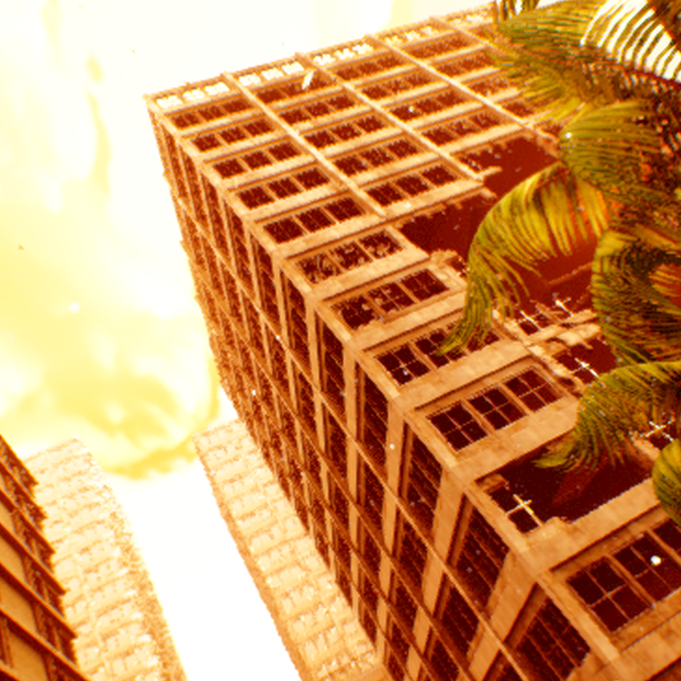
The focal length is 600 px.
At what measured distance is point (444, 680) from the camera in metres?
25.8

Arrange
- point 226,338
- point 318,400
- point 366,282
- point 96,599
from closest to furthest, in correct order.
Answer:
point 366,282 → point 318,400 → point 226,338 → point 96,599

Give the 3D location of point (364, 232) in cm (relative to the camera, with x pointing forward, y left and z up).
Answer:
(2538, -97, 441)

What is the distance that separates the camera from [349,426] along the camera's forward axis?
23706 mm

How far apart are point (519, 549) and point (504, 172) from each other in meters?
22.8

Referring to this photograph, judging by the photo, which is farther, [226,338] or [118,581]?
[118,581]

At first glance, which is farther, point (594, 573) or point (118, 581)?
point (118, 581)

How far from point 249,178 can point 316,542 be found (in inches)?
992

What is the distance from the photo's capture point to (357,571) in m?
32.5

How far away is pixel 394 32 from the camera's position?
41074 millimetres

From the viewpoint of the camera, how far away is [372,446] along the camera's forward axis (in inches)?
911

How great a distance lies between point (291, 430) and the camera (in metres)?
34.4

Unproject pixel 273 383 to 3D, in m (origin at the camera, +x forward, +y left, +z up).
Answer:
(32.62, 3.73, -2.42)

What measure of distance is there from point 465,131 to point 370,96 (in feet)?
21.1

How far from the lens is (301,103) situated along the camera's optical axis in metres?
34.0

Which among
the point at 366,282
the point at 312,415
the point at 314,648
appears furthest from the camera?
the point at 314,648

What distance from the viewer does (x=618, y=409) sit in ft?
15.6

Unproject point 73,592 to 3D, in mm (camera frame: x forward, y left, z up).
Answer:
(68558, 32310, -30456)

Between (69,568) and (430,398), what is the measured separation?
226ft

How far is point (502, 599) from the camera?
16859 mm

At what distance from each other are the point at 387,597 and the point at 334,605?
42.4 m

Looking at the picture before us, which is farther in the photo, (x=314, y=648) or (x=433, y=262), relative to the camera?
(x=314, y=648)

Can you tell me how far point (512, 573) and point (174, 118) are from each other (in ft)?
95.2
